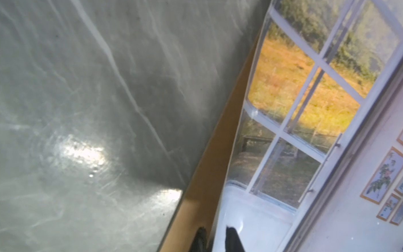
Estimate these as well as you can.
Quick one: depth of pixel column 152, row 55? 8.8 centimeters
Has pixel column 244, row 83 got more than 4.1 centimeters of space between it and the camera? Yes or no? Yes
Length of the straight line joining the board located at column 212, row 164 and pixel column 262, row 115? 3.8 centimeters
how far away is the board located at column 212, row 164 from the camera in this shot 11.0 centimeters
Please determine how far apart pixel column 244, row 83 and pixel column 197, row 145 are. 4.0 centimeters
